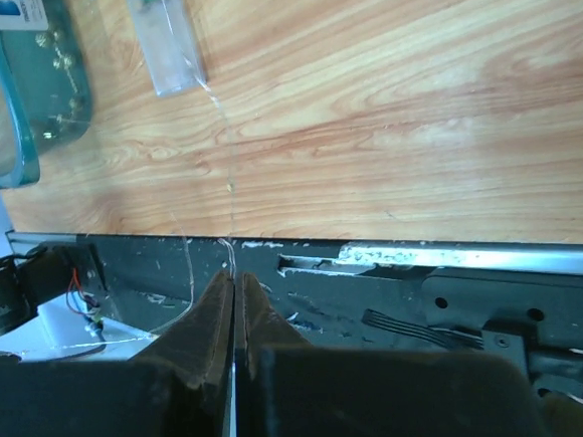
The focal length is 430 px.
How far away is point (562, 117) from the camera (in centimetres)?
17.7

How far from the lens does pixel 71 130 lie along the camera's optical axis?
0.391 m

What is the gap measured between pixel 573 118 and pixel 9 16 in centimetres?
37.2

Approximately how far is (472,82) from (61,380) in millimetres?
198

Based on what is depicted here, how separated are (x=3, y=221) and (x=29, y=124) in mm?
563

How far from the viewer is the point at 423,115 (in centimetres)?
20.8

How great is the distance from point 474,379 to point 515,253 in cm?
19.0

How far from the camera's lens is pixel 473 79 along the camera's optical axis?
0.625 feet

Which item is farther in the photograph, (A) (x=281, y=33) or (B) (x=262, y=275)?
(B) (x=262, y=275)

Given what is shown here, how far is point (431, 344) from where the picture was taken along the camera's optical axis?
24.2cm

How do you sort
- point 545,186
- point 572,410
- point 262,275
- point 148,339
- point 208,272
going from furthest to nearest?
point 148,339 → point 208,272 → point 262,275 → point 545,186 → point 572,410

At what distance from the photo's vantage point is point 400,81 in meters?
0.209

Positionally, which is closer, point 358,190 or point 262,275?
point 358,190

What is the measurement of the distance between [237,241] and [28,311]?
35.0 cm

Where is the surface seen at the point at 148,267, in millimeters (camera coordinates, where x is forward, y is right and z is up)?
(432, -149, -51)

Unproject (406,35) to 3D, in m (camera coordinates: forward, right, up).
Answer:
(0.200, 0.050, 0.082)

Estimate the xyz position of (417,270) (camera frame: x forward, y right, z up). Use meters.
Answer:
(0.239, 0.066, -0.028)

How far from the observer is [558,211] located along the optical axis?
0.622 ft

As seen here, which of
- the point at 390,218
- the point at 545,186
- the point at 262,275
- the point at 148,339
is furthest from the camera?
the point at 148,339

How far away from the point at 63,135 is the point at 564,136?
0.380 meters

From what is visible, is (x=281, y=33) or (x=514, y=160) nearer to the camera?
(x=514, y=160)

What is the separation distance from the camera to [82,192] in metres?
0.479

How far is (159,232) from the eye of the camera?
1.305ft
